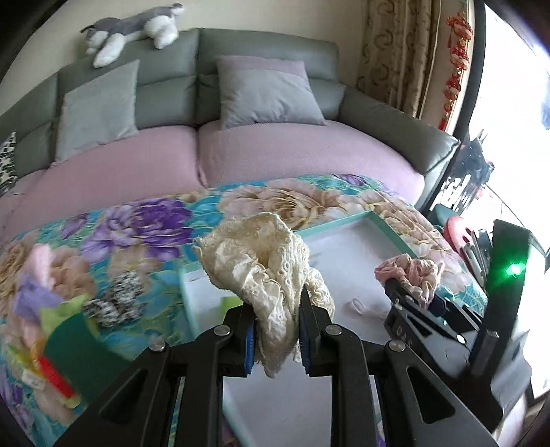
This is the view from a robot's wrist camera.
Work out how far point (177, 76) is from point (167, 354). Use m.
1.039 m.
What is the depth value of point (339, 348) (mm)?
66 mm.
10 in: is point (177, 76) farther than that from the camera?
Yep.
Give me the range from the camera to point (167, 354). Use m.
0.062 m.
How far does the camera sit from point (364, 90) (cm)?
117.6 cm.
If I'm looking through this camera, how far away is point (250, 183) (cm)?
40.0 cm.
